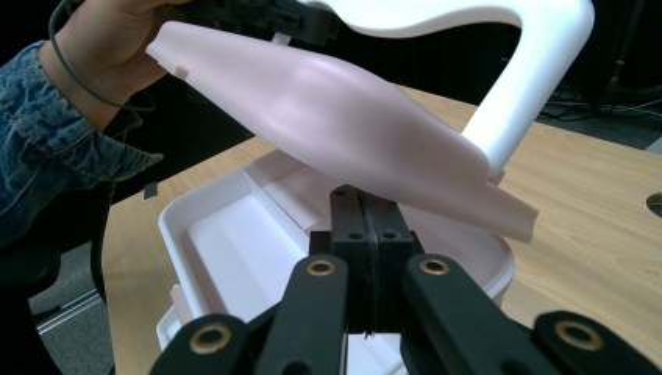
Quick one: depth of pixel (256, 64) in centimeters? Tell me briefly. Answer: Pixel (256, 64) sits about 9.7 cm away.
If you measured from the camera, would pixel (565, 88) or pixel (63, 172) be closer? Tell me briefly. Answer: pixel (63, 172)
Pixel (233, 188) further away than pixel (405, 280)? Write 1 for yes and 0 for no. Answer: 1
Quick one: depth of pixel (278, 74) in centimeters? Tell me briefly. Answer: Roughly 9.1 cm from the viewpoint.
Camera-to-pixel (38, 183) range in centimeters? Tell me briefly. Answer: The depth is 26.1 cm.
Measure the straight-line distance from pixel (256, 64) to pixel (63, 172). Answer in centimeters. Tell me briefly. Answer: Close to 25.9 cm.
